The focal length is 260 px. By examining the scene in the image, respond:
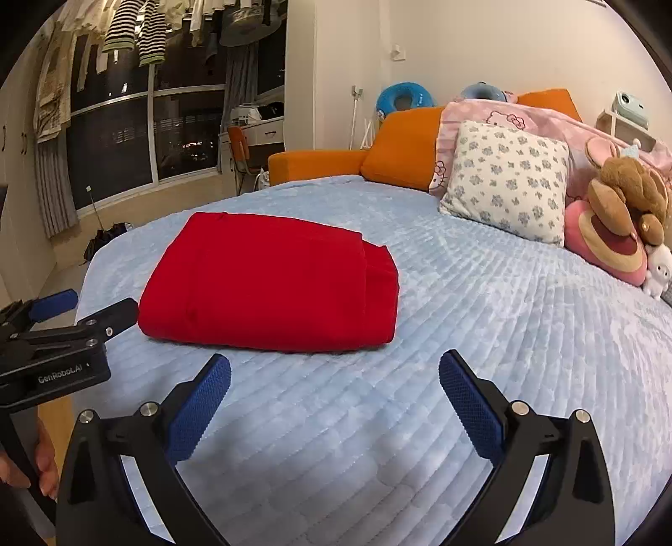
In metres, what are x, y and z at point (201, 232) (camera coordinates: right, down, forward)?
(-0.183, -0.064, 0.311)

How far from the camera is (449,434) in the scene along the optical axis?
15.9 cm

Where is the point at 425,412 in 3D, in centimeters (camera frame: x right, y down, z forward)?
(7.2, 10.8, 18.0)

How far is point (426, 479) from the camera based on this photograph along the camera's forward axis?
0.129m

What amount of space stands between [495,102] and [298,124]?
40.12 inches

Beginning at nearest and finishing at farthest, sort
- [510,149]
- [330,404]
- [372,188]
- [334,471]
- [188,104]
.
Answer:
[334,471] < [330,404] < [510,149] < [372,188] < [188,104]

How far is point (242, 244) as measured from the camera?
285 mm

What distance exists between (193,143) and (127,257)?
7.555ft

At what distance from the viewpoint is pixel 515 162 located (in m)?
0.556

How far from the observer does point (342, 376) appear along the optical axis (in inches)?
8.64

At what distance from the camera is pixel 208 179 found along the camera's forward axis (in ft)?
7.188

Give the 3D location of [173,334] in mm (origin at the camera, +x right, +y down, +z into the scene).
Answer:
(-176, 60, 233)

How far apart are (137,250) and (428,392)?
61.9 cm

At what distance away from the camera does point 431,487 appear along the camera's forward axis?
123 mm

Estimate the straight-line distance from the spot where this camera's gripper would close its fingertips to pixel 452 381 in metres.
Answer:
0.059

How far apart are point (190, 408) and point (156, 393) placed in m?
0.183

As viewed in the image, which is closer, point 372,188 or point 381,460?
point 381,460

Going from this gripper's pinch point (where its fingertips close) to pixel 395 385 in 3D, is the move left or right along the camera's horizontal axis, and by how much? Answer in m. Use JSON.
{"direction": "right", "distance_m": 0.051}

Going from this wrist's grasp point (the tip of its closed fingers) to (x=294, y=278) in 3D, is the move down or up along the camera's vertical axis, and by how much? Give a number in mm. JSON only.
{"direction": "up", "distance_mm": 38}

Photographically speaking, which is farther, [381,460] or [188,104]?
[188,104]

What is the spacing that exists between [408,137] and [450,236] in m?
0.650

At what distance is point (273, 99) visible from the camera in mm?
1990

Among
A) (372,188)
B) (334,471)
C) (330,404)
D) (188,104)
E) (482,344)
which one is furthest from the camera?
(188,104)

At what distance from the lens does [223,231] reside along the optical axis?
0.303m

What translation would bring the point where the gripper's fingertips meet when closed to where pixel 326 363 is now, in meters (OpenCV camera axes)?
(-0.011, 0.042, 0.105)

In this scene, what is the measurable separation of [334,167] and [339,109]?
53.9 cm
